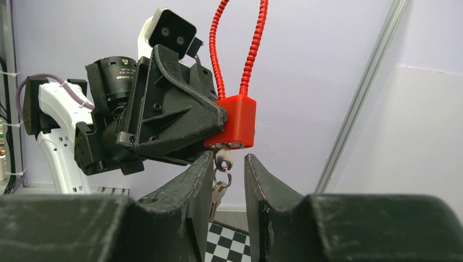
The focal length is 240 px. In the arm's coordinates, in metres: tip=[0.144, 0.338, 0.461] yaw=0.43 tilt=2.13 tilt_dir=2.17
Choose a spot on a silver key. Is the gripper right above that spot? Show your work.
Silver key: pixel (219, 190)
Spot straight below the gripper: (227, 158)
Gap right in the image ≈ 0.000 m
Gap up in the image ≈ -0.008 m
Image right, in the arm's axes = (cos(yaw), sin(yaw)) = (cos(0.43), sin(0.43)) = (0.909, 0.417)
Image up, in the arm's axes = (-sin(yaw), cos(yaw)) = (-0.417, 0.909)
Move = gap right × image right + gap up × image up = 0.000 × (0.909, 0.417) + (-0.008) × (-0.417, 0.909) = (0.003, -0.007) m
New position = tip + move = (0.144, 0.338) + (0.003, -0.007) = (0.147, 0.331) m
Length of the move = √(0.003² + (-0.007)²) = 0.008 m
Lined up (within 0.02 m)? 0.008 < 0.02, so yes
